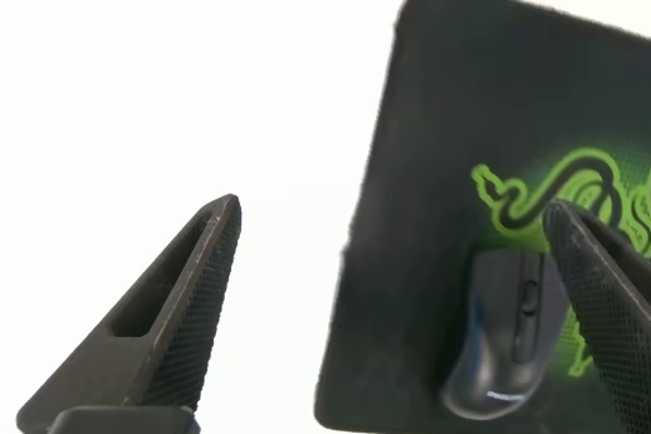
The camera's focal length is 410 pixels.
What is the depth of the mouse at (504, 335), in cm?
21.7
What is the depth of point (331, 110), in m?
0.195
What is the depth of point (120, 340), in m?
0.073
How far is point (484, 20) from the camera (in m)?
0.192
